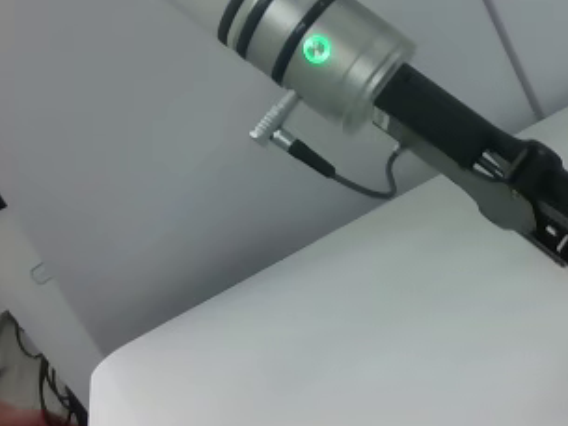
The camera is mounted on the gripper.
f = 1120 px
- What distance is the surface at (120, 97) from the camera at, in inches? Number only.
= 32.9
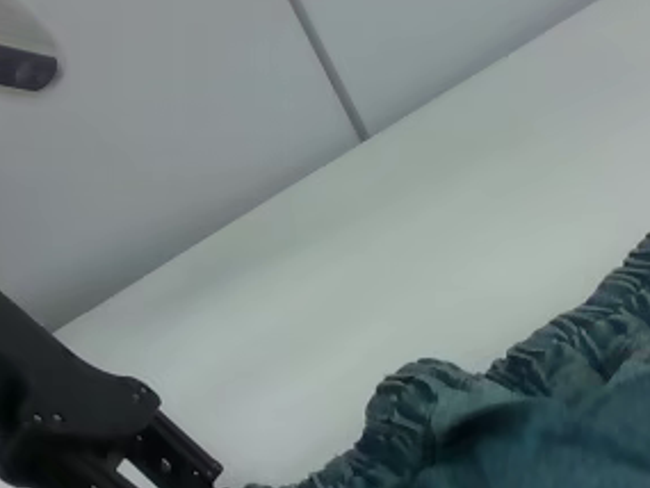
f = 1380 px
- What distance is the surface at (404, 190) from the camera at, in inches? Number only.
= 29.9
